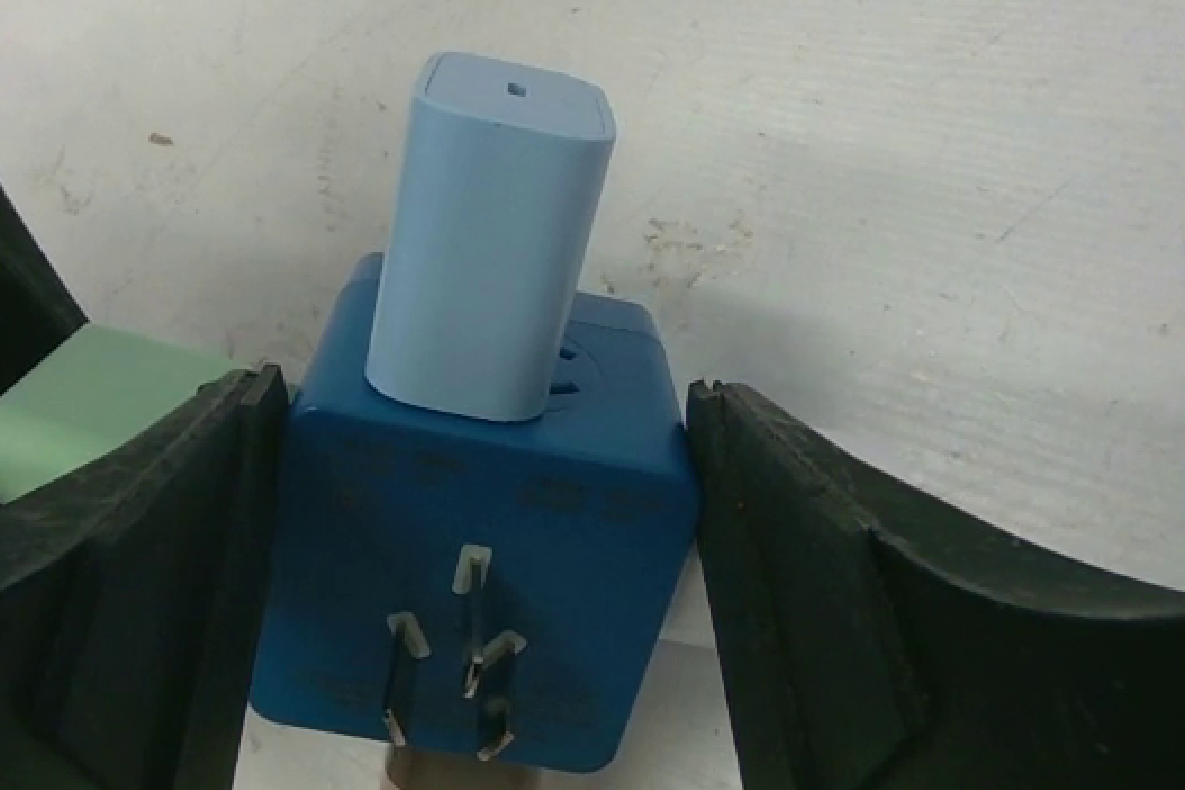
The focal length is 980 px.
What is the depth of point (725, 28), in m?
0.254
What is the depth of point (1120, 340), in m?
0.191
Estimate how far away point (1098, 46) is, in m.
0.212
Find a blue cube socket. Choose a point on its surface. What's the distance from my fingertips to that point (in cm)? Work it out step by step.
Where the fingertips would meet: at (487, 397), depth: about 14.9 cm
Blue cube socket: at (484, 539), depth: about 13.4 cm
Forward = object depth - fingertip depth = 13.4 - 14.9 = -1.5 cm
Right of the fingertips: about 0.0 cm
Down from the fingertips: about 1.8 cm
Distance = sqrt(forward^2 + right^2 + down^2) = sqrt((-1.5)^2 + 0.0^2 + 1.8^2) = 2.3 cm
